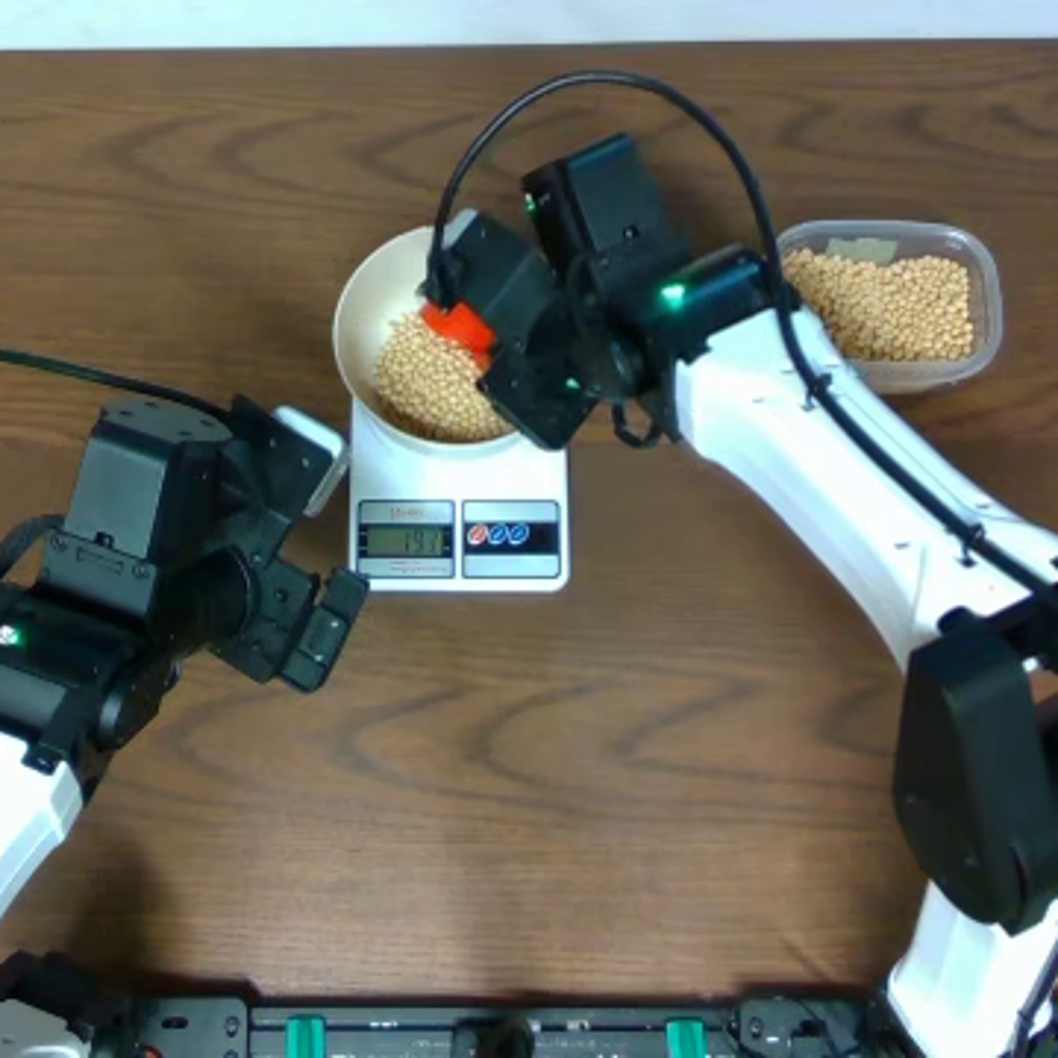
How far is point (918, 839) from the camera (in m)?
0.524
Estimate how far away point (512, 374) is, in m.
0.768
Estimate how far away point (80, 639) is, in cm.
51.3
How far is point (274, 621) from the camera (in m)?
0.666
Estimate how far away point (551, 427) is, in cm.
77.6
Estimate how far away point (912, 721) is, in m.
0.482
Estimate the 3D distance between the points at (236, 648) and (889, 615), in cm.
31.5
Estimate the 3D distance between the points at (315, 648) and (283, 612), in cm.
3.1
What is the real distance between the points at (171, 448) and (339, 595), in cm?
17.1
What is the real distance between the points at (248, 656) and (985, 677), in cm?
35.2
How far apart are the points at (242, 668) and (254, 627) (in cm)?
2.3
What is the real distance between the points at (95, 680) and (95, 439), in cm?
10.0
